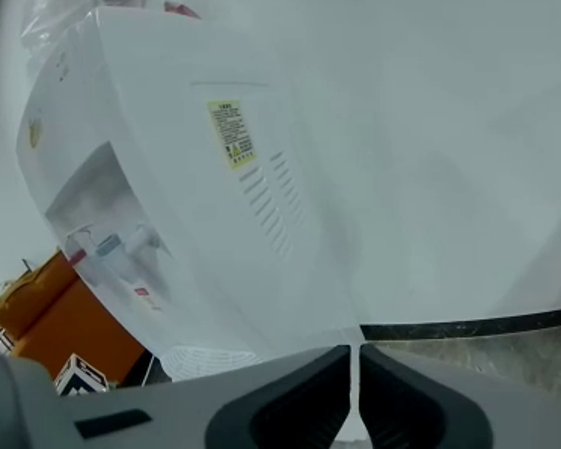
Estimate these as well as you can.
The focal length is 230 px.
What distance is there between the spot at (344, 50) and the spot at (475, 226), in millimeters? 399
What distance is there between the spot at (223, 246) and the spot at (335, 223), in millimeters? 290
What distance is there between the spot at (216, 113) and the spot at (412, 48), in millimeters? 296
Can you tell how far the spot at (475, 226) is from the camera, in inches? 13.1
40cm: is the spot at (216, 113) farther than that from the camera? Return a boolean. false
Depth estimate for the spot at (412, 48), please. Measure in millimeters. 258
